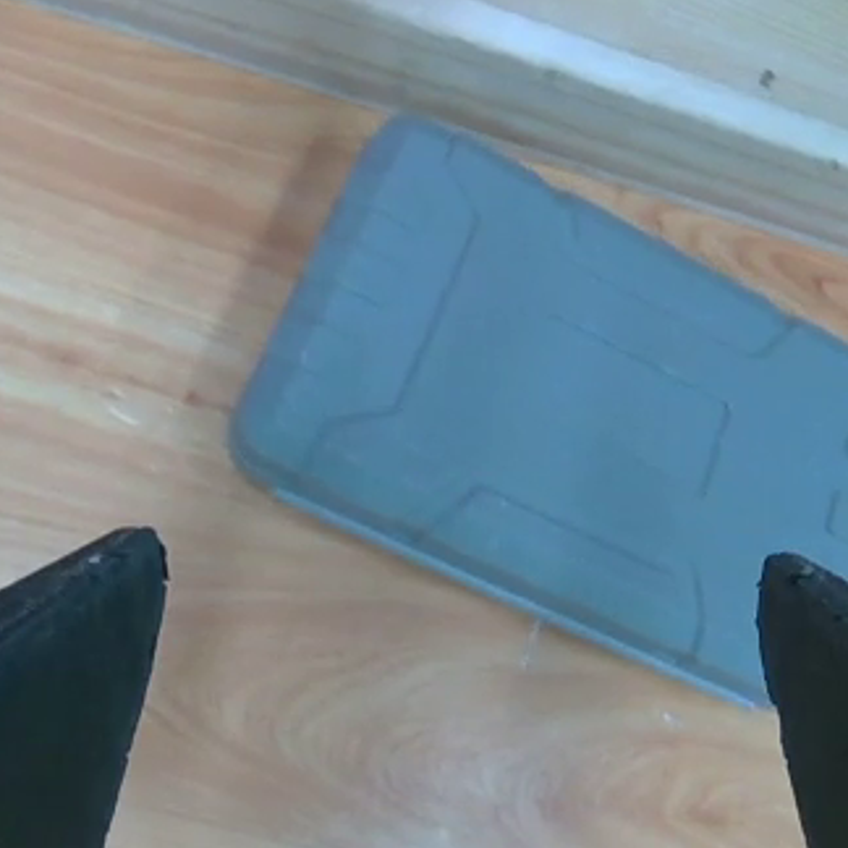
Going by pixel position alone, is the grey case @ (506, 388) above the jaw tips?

Yes

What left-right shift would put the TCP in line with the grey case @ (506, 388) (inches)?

Right: 0.4 in

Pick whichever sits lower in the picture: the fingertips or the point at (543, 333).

The fingertips

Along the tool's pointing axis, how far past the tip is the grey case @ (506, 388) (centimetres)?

11.6 cm

